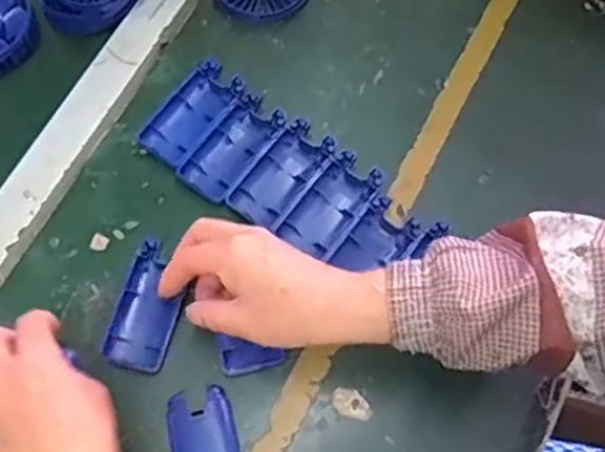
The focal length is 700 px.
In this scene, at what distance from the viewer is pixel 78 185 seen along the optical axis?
1.773 feet

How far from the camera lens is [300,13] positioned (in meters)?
0.596

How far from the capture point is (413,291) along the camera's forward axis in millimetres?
392

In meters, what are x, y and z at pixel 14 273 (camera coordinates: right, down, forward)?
(-0.218, 0.036, 0.515)

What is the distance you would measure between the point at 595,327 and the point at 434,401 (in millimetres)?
153

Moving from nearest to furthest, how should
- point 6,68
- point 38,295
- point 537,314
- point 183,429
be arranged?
point 537,314 → point 183,429 → point 38,295 → point 6,68

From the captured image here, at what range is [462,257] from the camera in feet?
1.311

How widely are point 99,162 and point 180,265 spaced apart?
0.152m

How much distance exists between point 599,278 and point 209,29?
37.6cm

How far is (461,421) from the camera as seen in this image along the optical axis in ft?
1.610

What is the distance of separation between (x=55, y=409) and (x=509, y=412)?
304 millimetres

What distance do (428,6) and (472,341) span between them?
336mm

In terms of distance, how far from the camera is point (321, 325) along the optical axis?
396 millimetres

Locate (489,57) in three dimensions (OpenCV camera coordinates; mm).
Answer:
(155, -140, 587)

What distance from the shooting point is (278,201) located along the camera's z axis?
1.759 ft

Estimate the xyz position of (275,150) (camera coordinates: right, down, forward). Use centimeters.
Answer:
(-2.1, -6.0, 54.8)

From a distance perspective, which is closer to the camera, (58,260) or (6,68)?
(58,260)

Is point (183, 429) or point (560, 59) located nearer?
point (183, 429)

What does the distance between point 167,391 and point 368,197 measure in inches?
8.12

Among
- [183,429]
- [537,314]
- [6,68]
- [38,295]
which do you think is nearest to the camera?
[537,314]

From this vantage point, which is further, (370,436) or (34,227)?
(34,227)

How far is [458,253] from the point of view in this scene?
402mm

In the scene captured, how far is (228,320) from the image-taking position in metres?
0.415
